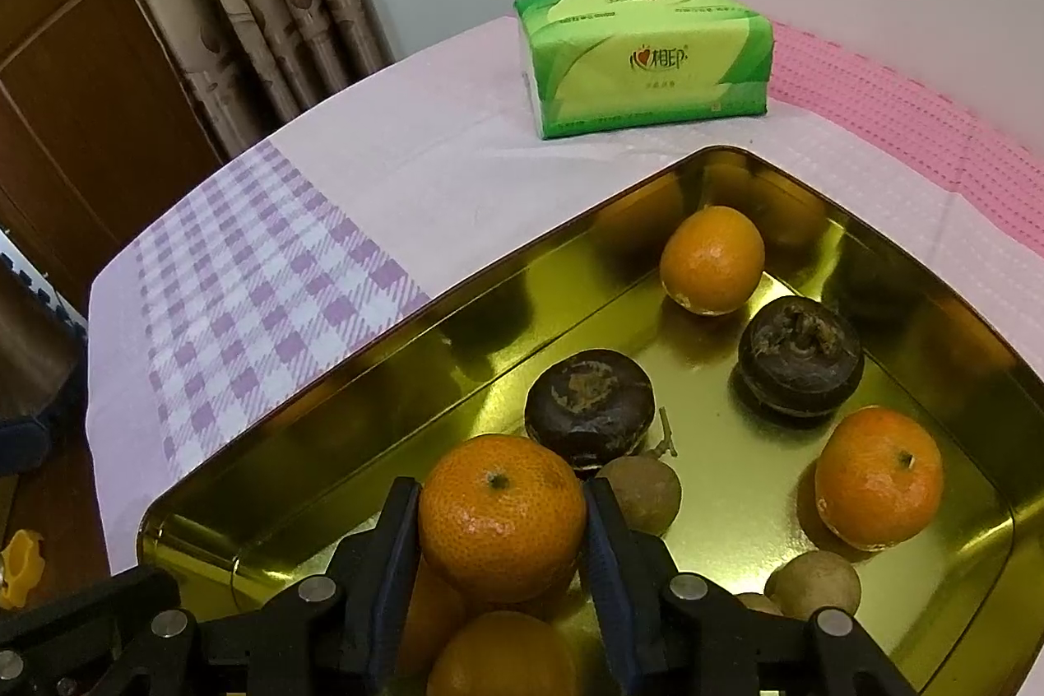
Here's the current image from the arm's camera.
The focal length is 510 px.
Prompt: Suppose a calibration error shifted a marker from the tangerine @ (714, 254) to the orange @ (499, 503). In which direction is the shift, right or left?
Response: Left.

Prompt: Moving the tangerine @ (714, 254) away from the photo's centre by pulling: which side is the puller on, right or left?
Response: Right.

Prompt: If a sensor reports each object's distance from the lens in meters, which reading would be lower, the tissue pack or the orange @ (499, 503)?
Response: The orange.

Prompt: Sorting the tissue pack and the tangerine @ (714, 254) by pixel row counted from the top, smallest first, which ends up first in the list: the tangerine @ (714, 254) or the tissue pack?
Response: The tissue pack.

